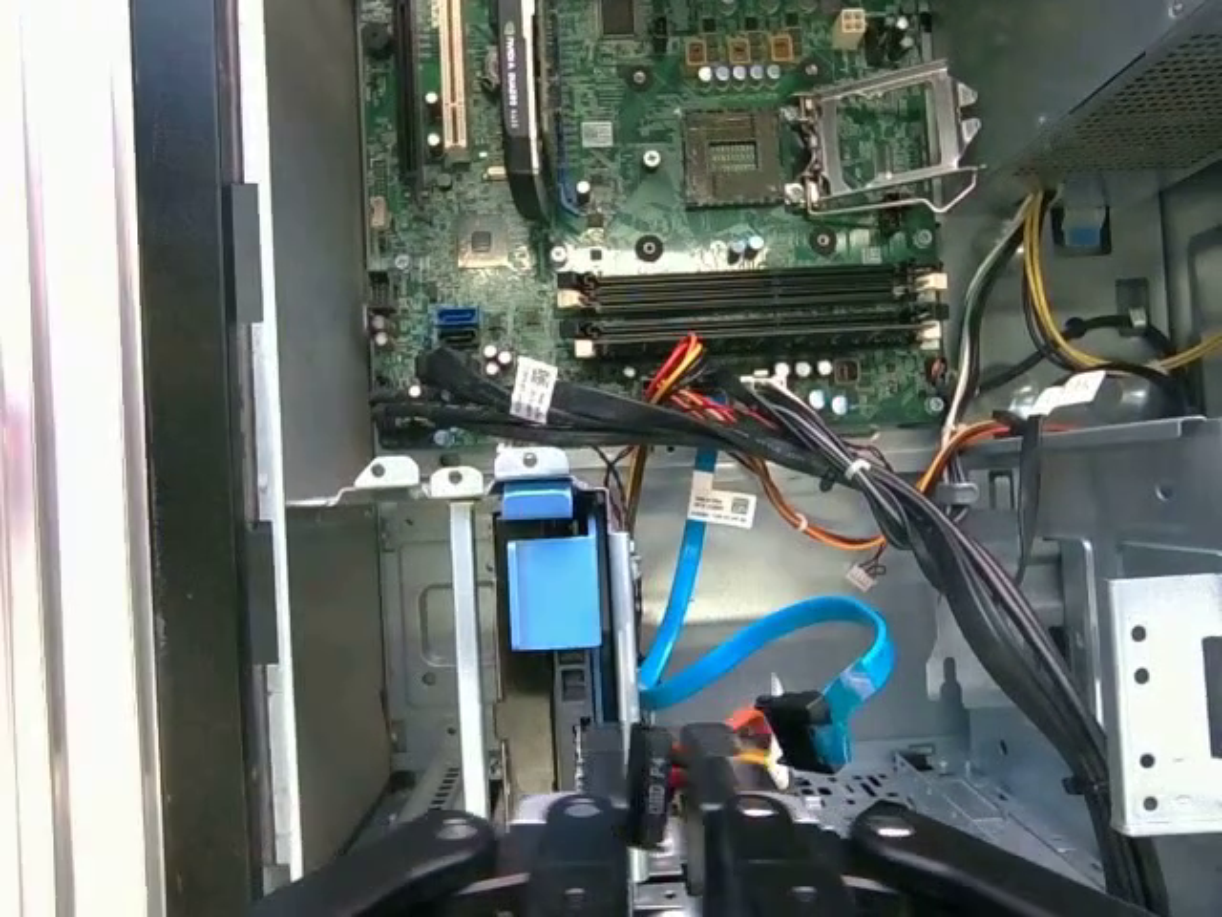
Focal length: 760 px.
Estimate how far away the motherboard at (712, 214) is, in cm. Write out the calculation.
Physical span ≈ 24.1 cm
Edges: (369, 214), (934, 214)
Span in the image = 934 - 369 = 565 px
Depth = focal length * physical span / span in the image = 760 * 24.1 / 565 = 32.4 cm
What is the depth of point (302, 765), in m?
0.174
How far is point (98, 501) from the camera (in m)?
0.339
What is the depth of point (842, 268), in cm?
31.9
